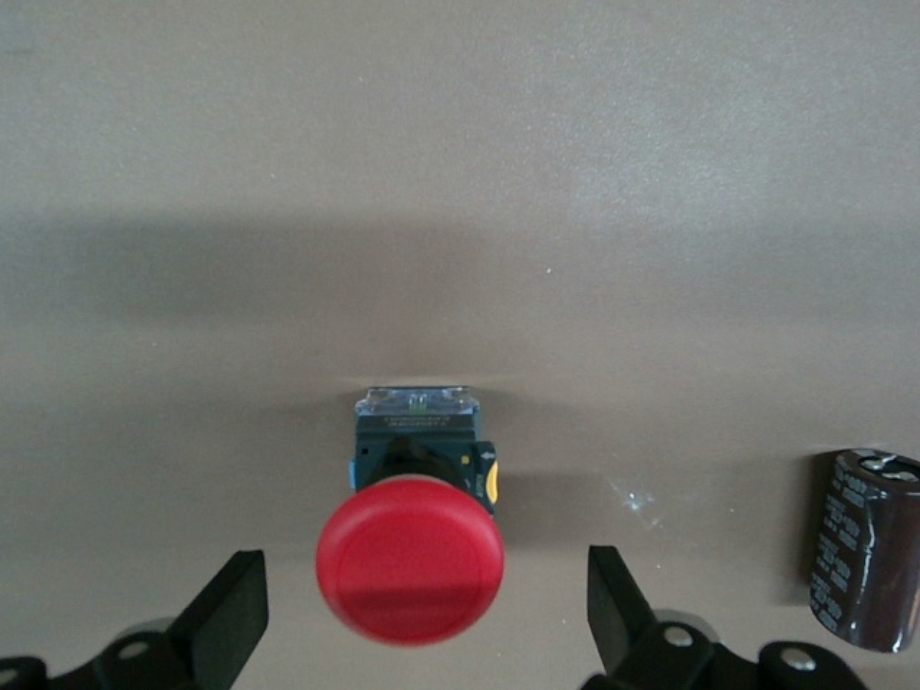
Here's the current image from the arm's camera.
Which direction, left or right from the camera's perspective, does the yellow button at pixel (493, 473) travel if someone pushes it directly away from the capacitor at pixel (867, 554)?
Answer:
Left
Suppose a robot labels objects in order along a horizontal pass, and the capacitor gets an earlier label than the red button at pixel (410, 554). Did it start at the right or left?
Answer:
Right
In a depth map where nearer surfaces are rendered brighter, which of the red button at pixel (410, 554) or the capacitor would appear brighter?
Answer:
The red button
